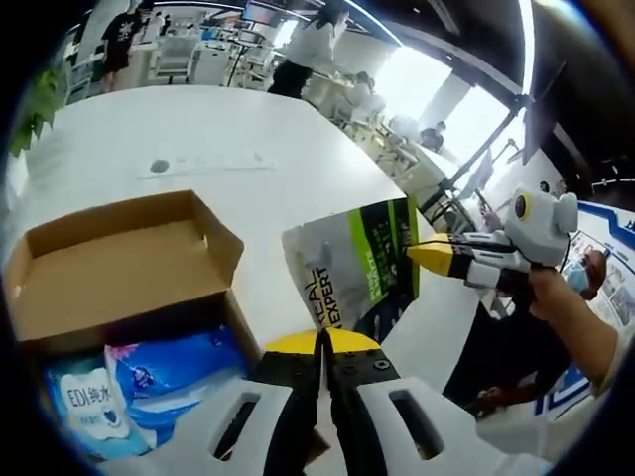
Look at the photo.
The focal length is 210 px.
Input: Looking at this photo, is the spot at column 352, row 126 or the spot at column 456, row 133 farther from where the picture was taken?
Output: spot at column 456, row 133
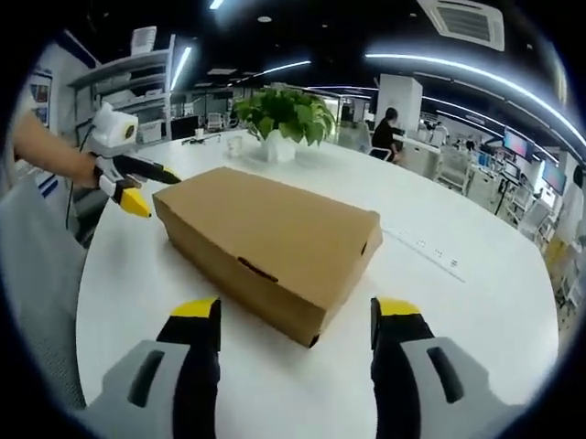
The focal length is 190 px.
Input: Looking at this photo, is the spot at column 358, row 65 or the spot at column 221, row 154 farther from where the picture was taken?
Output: spot at column 358, row 65
